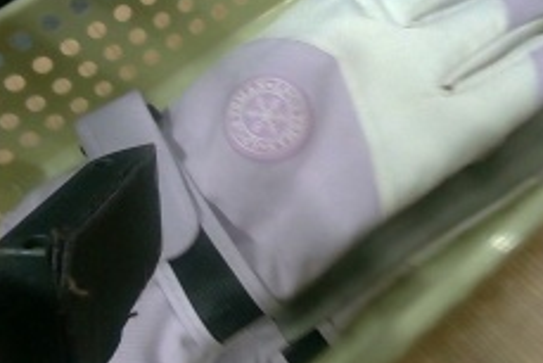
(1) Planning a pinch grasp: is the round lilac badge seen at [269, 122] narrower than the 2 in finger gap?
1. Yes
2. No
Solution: 1. Yes
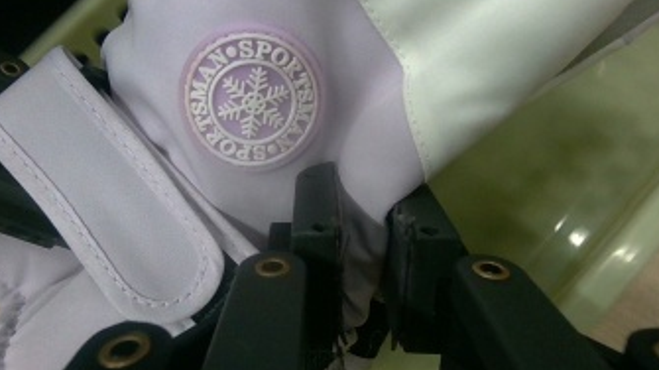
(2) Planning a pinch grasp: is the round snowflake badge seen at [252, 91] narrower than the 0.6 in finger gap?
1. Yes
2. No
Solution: 2. No
